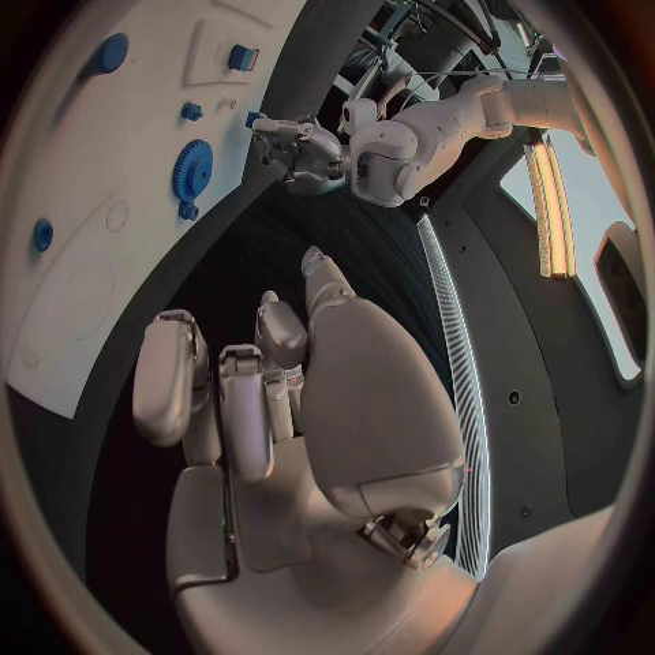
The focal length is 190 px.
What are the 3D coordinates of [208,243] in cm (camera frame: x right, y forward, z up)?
(-22.9, 31.3, 13.4)

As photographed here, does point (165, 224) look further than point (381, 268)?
No

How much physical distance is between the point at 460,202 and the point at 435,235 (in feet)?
1.811

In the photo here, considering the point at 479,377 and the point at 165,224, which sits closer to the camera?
the point at 165,224

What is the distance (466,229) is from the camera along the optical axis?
1.729 meters

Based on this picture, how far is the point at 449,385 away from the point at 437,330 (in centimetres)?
42.8

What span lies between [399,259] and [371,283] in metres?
0.647

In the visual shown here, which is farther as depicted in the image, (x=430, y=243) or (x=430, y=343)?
(x=430, y=243)

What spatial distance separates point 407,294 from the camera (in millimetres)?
1426

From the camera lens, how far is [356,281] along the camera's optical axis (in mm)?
1081

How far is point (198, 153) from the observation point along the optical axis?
13.7cm

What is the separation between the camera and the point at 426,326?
1.427m

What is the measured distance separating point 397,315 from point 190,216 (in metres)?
1.197

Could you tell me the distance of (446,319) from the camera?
162.9cm

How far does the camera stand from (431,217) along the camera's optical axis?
92.98 inches

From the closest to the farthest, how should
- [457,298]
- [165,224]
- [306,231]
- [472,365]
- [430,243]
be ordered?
[165,224] → [306,231] → [472,365] → [457,298] → [430,243]

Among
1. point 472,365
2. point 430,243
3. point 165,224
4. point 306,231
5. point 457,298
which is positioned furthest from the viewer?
point 430,243

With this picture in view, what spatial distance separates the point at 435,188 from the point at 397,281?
6.666 ft

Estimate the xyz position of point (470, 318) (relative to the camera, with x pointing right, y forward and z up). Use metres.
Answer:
(1.384, 1.401, 0.064)

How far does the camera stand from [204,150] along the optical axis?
14.2 cm

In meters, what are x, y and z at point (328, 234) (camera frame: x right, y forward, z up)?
(0.036, 1.102, 0.469)

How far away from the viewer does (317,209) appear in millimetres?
1133

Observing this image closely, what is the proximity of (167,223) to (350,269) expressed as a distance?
100.8 cm
